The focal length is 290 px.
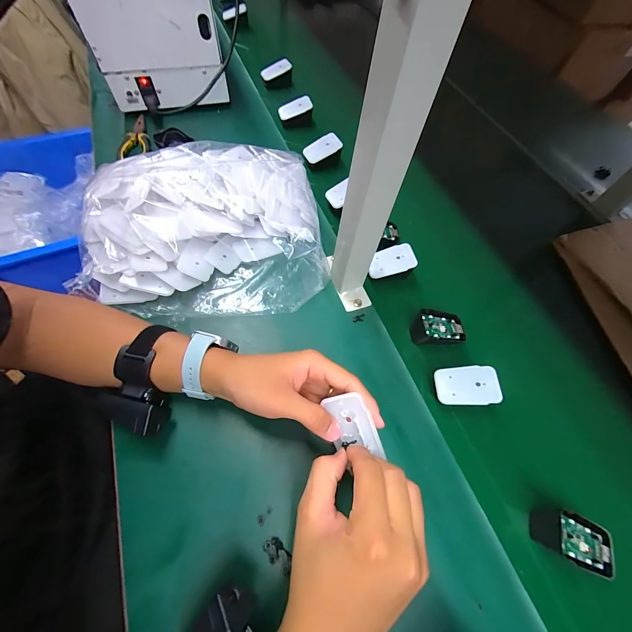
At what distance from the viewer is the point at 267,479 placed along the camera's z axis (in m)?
0.315

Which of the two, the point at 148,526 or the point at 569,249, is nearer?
the point at 148,526

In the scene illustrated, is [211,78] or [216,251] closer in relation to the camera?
[216,251]

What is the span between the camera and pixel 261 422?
1.118ft

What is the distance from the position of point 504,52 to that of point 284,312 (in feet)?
4.723

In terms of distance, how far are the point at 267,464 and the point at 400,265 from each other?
1.028 feet

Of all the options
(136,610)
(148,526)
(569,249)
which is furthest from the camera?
(569,249)

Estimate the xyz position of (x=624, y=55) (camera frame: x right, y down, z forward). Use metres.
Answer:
(1.080, -0.913, 1.029)

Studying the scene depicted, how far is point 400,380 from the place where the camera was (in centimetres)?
36.6

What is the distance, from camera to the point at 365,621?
0.177 m

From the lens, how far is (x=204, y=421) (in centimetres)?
33.8

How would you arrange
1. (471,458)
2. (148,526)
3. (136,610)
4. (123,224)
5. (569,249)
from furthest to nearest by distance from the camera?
(569,249), (123,224), (471,458), (148,526), (136,610)

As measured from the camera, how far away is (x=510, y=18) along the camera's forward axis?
1064 millimetres

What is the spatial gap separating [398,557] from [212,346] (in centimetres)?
22.5

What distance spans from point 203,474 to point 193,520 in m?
0.041

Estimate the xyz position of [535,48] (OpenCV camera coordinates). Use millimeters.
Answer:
(805, -984, 1081)

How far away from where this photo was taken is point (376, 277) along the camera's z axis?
1.419 feet

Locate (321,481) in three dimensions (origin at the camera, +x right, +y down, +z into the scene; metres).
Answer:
(0.004, 0.126, 0.225)

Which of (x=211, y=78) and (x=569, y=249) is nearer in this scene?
(x=569, y=249)

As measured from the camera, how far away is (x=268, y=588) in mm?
265

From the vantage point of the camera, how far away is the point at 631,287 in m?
0.464

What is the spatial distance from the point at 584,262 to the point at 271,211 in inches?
20.37

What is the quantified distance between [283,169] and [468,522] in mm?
518
